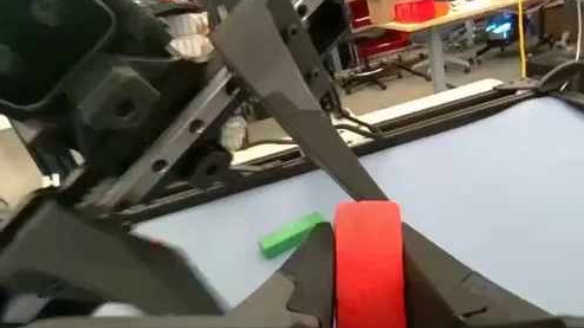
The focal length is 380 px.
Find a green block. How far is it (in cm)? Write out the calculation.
Location: (287, 237)
Edge pixels: (261, 250), (323, 219)
Apparent size = sqrt((323 - 261)**2 + (250 - 219)**2) = 69 px
Actual size ~ 7.5 cm
Depth = focal length * actual size / apparent size = 380 * 7.5 / 69 = 41.3 cm
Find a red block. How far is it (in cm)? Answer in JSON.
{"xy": [371, 319], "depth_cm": 8.3}
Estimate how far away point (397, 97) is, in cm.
319.1
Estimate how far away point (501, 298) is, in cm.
6.3
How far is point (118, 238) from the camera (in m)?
0.128
